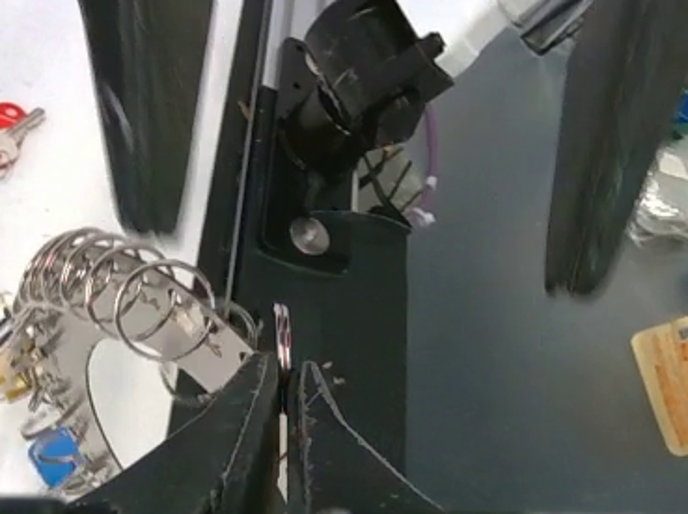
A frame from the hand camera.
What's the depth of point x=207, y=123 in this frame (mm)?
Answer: approx. 529 millimeters
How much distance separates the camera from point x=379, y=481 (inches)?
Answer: approx. 3.3 inches
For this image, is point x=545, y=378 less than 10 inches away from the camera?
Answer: no
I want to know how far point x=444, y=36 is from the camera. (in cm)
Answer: approx. 43.2 centimeters
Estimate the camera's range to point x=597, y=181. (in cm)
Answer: approx. 12.1 centimeters
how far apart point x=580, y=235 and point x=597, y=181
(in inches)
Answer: approx. 0.4 inches
